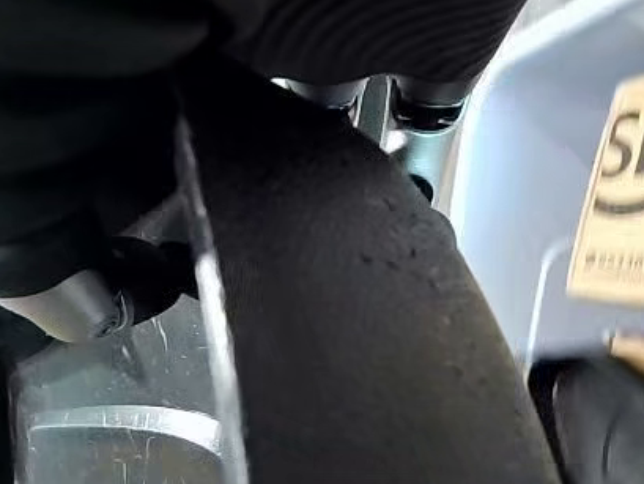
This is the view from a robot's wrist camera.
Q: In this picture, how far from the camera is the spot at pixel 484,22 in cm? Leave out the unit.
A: 8.6
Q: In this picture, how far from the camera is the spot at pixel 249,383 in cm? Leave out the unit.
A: 4.9
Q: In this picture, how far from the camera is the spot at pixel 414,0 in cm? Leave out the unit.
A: 7.7
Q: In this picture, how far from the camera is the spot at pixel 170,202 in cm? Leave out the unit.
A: 8.8
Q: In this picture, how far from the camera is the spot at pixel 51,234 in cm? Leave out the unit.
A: 7.2
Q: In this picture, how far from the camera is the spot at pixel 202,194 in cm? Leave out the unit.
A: 6.0
